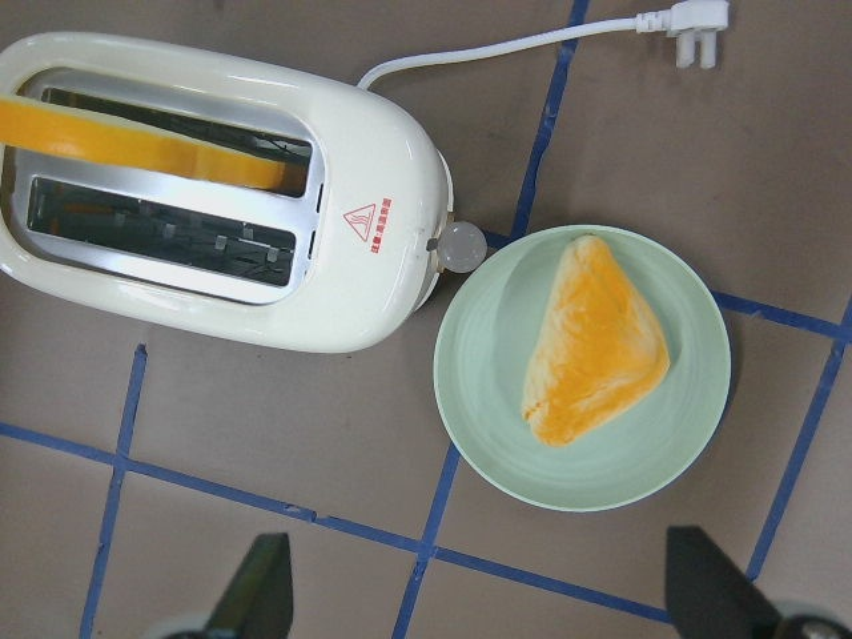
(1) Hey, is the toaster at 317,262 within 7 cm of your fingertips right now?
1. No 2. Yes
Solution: 1.
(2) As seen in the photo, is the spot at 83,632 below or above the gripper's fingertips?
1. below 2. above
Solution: 1.
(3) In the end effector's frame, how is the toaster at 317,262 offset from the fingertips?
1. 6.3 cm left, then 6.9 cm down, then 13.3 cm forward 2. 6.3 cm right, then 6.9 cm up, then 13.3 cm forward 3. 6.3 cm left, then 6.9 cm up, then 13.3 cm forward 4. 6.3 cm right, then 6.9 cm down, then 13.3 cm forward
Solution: 3.
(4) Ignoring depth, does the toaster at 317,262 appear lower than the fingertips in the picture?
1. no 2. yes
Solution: 1.
